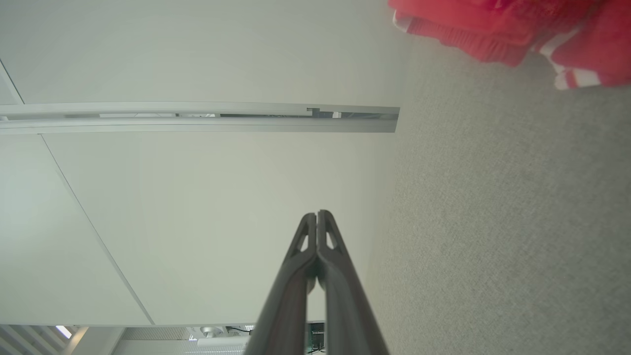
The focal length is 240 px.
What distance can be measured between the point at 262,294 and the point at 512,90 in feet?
3.359

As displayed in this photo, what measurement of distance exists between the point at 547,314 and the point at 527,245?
0.043 m

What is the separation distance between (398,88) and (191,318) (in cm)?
123.7

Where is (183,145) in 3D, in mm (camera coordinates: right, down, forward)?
(-367, -86, 675)

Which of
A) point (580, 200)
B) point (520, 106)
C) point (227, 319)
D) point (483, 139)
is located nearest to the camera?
point (580, 200)

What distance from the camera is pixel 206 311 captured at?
103.6 cm

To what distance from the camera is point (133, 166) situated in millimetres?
701

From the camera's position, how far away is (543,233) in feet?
0.494

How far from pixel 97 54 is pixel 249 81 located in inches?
14.52

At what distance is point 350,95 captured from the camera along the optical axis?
62.2 cm

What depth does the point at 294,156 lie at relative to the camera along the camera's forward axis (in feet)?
2.301

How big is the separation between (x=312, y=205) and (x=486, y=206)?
1.961 ft

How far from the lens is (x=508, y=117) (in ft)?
0.596

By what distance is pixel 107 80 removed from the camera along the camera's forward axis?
0.591 m

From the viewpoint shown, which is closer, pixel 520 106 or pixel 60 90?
pixel 520 106

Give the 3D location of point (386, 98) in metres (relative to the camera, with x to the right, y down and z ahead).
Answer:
(0.188, -0.200, 0.620)

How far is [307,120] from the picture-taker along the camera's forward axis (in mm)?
656

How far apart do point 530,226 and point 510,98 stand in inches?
3.75

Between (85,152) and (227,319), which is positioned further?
(227,319)

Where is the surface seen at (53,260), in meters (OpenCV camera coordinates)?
(-0.997, 0.323, 0.873)

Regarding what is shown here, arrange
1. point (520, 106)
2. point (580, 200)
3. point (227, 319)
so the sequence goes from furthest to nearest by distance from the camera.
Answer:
point (227, 319) → point (520, 106) → point (580, 200)

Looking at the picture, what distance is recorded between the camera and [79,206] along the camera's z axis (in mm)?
763

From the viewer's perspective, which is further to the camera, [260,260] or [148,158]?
[260,260]
